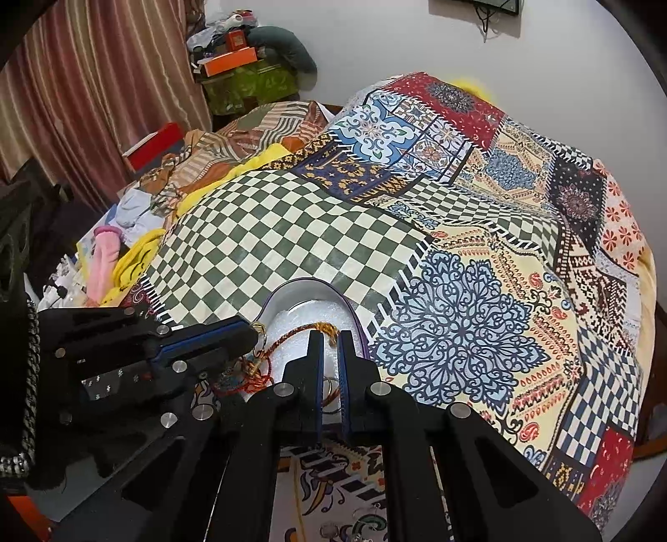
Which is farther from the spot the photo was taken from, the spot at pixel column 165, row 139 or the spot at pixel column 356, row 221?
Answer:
the spot at pixel column 165, row 139
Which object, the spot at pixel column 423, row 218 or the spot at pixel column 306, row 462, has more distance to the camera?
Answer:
the spot at pixel column 423, row 218
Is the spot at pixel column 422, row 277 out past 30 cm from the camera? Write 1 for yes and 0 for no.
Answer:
0
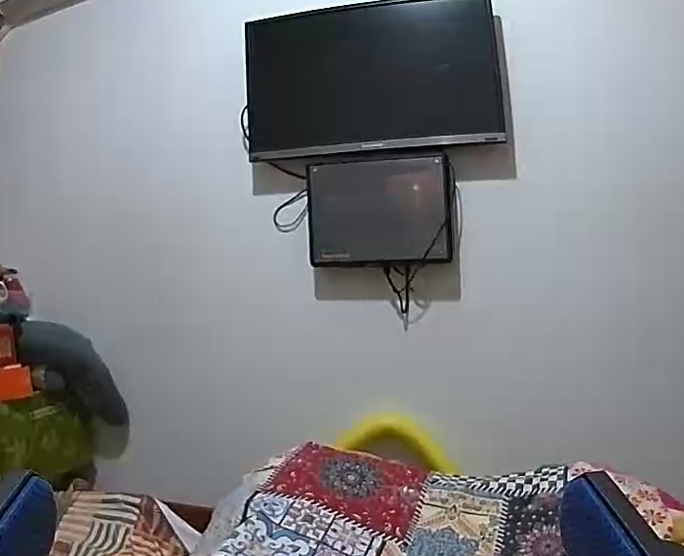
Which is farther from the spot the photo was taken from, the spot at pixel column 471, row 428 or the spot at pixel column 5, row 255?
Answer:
the spot at pixel column 5, row 255
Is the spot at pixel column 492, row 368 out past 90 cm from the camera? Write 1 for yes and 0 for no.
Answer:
1
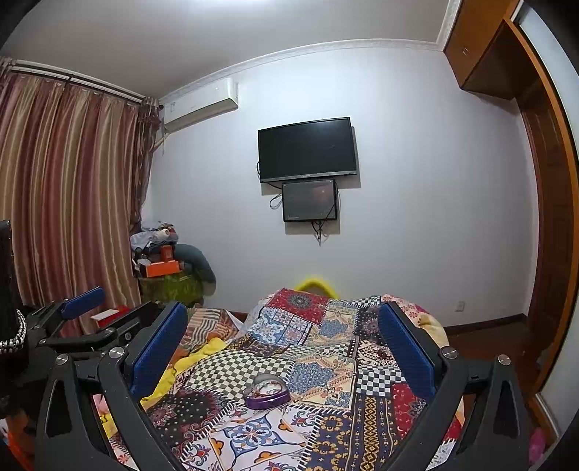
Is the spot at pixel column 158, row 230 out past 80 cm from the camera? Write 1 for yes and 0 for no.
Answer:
1
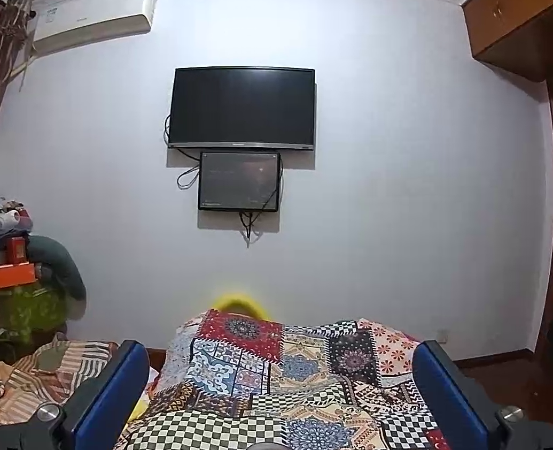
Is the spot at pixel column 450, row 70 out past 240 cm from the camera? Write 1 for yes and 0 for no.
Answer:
0
